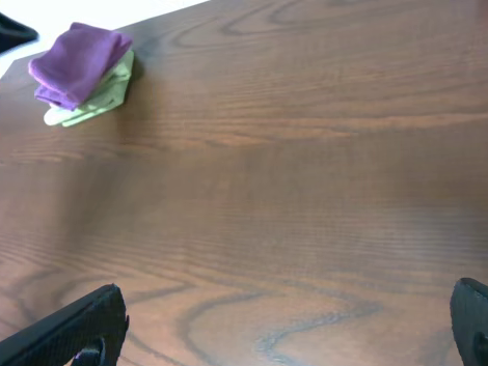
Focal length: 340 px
Q: Whats the length of the purple cloth at column 88, row 50
I need it in cm.
A: 16.0
Q: Find the distance between the purple cloth at column 88, row 50 and the camera. I need it in cm.
A: 55.1
